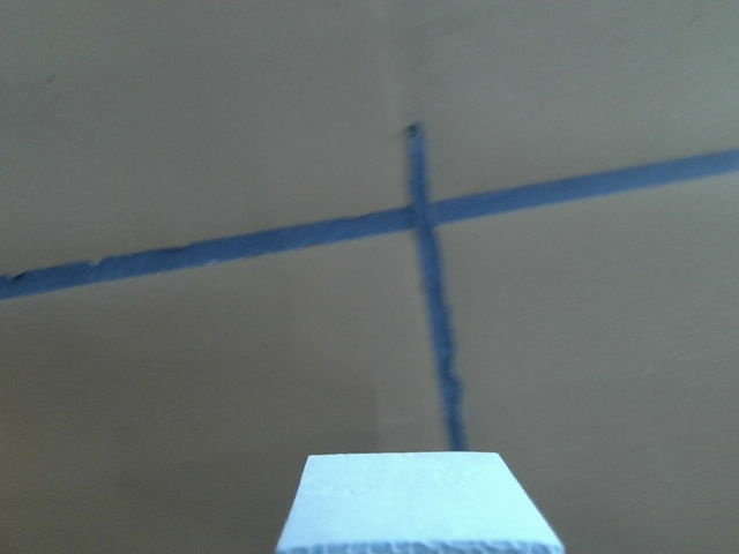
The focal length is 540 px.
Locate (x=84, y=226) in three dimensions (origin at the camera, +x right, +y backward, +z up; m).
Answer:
(-0.116, -0.219, 0.022)

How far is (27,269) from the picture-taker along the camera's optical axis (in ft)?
0.710

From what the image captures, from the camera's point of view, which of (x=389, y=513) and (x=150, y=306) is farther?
(x=150, y=306)

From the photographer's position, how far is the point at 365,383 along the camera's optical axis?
22.0cm

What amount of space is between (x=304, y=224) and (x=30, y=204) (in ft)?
0.365

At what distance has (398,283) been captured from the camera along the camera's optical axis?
22.4cm

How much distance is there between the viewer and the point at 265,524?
21.4cm

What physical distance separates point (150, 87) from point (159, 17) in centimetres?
3.0

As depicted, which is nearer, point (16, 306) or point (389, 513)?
point (389, 513)

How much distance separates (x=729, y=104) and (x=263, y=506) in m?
0.265

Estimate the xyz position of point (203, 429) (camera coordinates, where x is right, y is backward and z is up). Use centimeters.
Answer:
(-6.7, -21.6, -6.0)

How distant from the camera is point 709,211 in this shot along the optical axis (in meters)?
0.235

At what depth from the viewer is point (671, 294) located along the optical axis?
0.232 metres

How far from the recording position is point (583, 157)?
0.233m

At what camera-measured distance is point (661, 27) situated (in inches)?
9.43

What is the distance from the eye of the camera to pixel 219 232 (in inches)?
8.73

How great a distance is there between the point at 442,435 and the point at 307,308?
76 millimetres

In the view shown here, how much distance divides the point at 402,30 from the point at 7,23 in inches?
6.53

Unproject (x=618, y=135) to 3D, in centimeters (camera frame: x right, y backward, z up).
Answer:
(10.9, -23.5, 6.3)

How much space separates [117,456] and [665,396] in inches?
8.97
